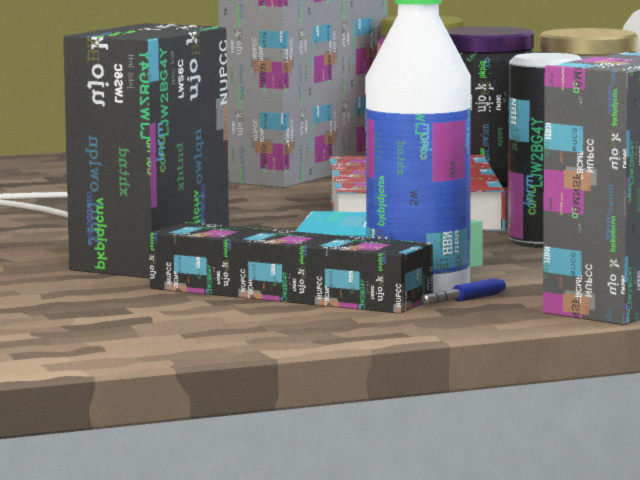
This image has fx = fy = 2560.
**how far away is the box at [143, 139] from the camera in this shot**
About 1.70 metres

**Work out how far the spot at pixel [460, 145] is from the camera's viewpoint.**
About 1.64 metres

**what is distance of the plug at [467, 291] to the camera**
About 1.63 metres

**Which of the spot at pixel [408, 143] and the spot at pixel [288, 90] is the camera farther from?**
The spot at pixel [288, 90]

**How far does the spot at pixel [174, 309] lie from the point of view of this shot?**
About 1.61 metres

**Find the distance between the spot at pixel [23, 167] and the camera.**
About 2.21 metres

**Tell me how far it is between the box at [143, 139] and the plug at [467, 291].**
About 0.24 metres

